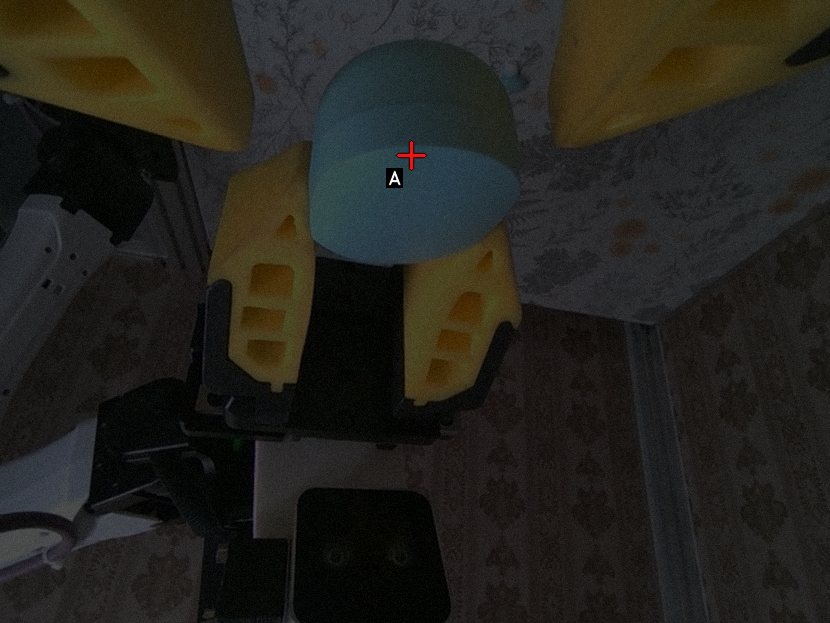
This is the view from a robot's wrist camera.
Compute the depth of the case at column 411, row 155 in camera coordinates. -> 3.1 inches or so.
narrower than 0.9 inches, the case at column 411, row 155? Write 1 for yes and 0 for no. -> 0
